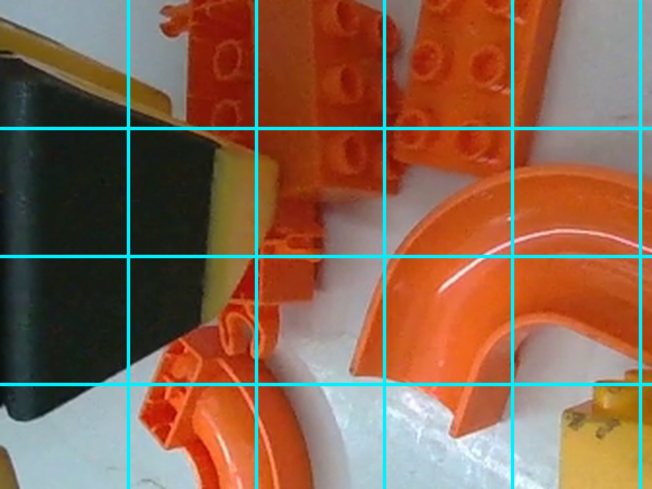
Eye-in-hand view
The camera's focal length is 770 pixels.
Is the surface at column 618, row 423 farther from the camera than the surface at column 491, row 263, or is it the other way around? the surface at column 491, row 263
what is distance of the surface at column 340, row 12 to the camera 17.9 centimetres
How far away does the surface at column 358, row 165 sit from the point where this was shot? 18.0 centimetres
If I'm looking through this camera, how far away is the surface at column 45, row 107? 11.5 centimetres
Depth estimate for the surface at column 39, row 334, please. 12.8 centimetres
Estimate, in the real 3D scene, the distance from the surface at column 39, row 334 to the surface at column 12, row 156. 3.0 centimetres
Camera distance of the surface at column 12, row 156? 11.7 centimetres
